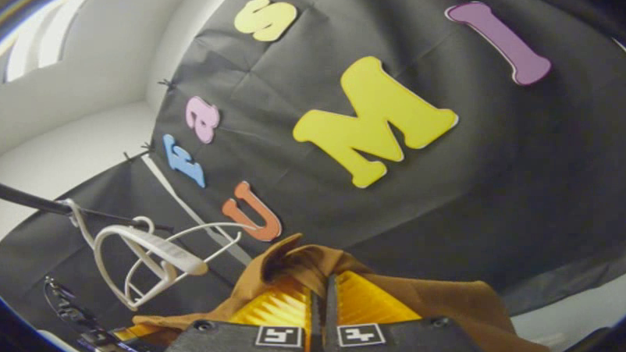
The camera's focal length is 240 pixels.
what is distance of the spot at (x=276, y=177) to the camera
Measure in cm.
75 cm
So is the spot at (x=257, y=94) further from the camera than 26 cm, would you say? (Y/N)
Y
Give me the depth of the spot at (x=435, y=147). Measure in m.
0.46 m
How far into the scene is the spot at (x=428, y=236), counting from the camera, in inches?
24 in
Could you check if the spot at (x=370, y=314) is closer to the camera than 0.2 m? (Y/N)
Y
